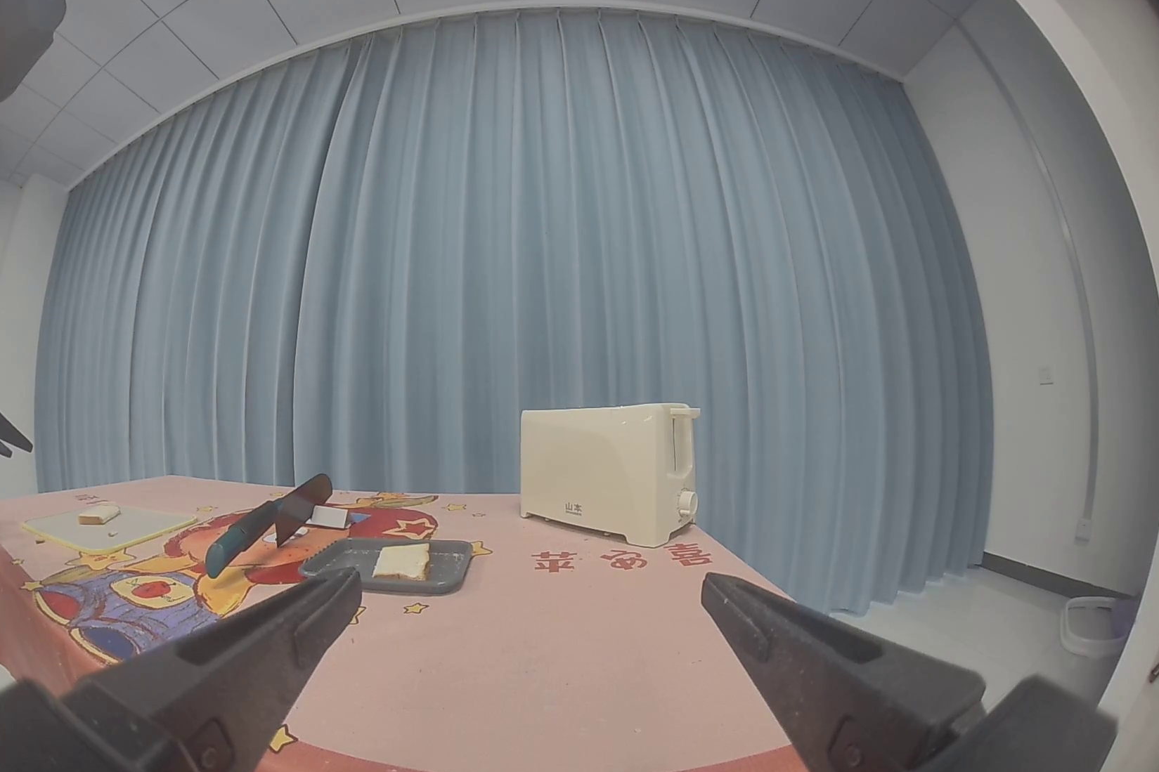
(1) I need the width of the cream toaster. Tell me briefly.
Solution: Best guess: 14.9 cm.
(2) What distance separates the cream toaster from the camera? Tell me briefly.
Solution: Around 42.2 cm.
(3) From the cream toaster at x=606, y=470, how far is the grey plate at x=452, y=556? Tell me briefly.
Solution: approx 19.9 cm
